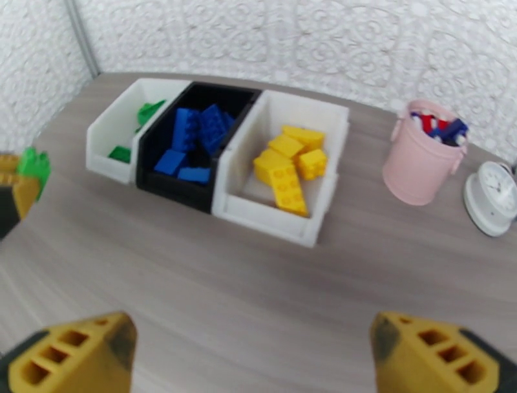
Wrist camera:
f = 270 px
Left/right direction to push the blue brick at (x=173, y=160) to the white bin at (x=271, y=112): right.
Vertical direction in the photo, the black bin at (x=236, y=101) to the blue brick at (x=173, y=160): down.
